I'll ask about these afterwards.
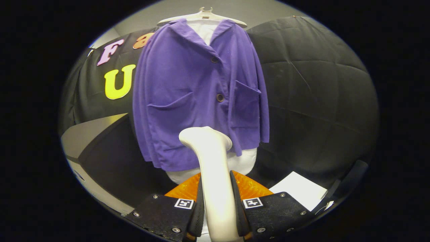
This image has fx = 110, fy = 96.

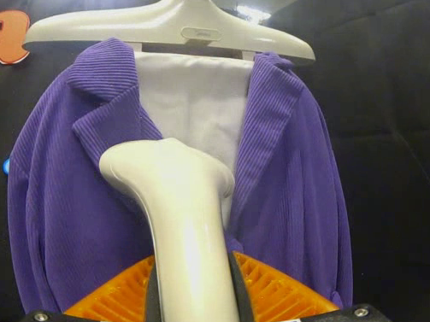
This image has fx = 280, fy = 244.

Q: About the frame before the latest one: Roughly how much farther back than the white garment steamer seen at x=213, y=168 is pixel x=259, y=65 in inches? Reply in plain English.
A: That's about 7.3 inches.
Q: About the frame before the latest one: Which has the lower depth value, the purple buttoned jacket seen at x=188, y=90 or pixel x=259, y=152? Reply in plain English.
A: Closer: the purple buttoned jacket seen at x=188, y=90
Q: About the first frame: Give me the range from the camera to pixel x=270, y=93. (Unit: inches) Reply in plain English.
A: It's 27.1 inches away.
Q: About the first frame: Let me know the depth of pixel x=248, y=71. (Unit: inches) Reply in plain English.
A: Estimated at 11.2 inches.
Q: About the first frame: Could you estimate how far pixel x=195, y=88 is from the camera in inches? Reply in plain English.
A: Pixel x=195, y=88 sits about 10.5 inches away.
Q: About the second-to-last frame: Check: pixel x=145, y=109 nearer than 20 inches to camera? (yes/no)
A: yes
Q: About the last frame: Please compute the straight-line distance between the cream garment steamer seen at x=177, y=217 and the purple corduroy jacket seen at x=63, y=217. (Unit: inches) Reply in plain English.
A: Roughly 4.8 inches.
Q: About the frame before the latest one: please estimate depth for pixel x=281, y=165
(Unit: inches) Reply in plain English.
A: Depth: 28.1 inches.
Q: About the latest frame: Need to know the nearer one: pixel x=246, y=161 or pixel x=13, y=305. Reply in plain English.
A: Pixel x=246, y=161, I think.
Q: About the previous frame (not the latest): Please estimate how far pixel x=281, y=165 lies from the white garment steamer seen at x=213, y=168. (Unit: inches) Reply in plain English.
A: Just about 32.9 inches.
